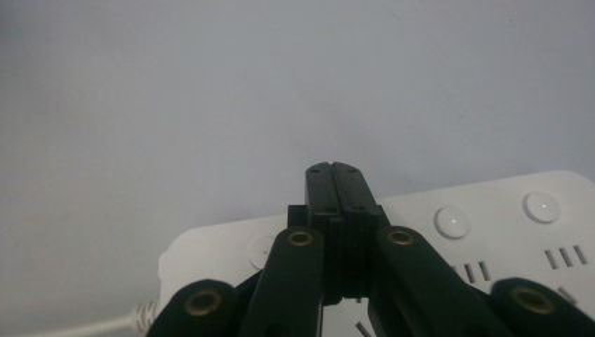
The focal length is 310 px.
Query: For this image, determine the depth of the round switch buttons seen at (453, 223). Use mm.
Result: 136 mm.
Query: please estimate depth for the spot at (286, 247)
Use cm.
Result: 6.8 cm.
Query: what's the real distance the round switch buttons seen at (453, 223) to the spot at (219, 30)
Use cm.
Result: 21.3 cm.
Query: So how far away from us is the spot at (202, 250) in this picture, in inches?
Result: 5.3 in.
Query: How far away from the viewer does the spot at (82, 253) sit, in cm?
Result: 16.7 cm.
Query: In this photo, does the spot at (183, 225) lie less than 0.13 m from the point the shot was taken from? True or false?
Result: False.
